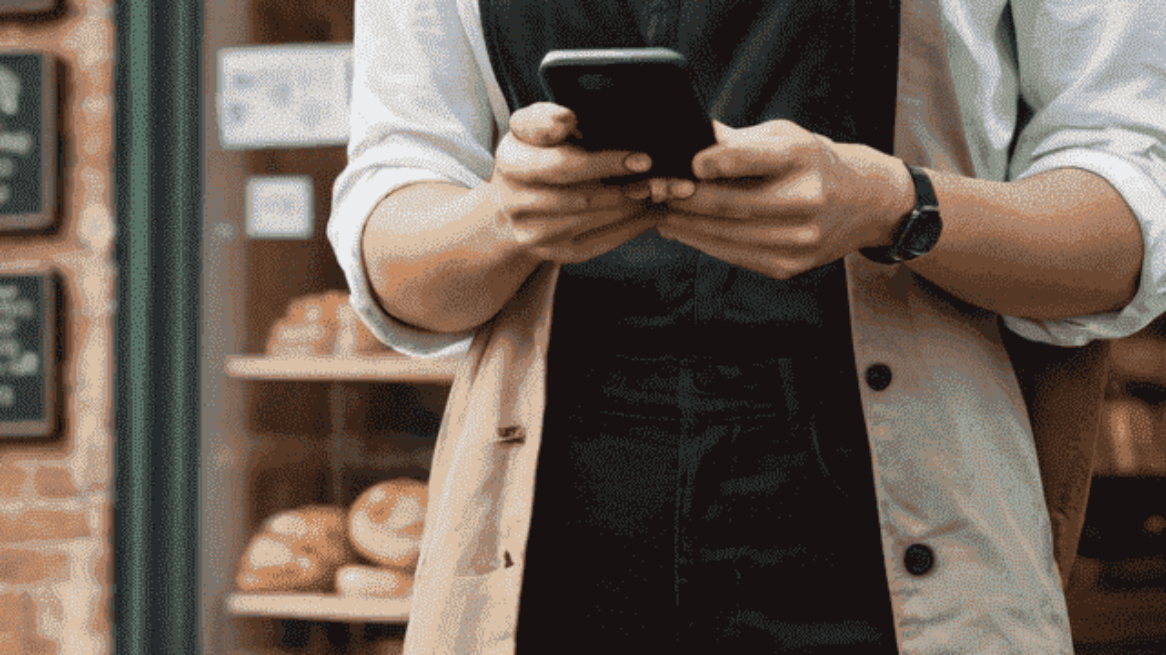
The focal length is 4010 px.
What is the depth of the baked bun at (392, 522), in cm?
928.9
